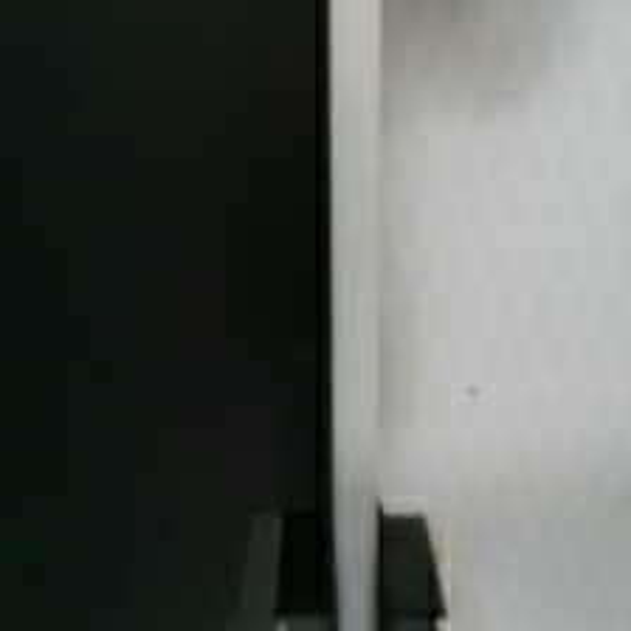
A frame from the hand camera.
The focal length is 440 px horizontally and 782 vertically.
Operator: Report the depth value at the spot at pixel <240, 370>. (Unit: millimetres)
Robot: About 97 millimetres.
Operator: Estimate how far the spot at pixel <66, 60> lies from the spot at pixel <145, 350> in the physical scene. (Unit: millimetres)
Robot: About 36 millimetres.
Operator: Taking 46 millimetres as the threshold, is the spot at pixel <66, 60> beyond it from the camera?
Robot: yes
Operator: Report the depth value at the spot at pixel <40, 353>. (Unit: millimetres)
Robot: That's 98 millimetres.
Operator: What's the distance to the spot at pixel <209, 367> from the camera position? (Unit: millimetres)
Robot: Maybe 97 millimetres.
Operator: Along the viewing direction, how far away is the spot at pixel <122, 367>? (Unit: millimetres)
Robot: Around 98 millimetres.
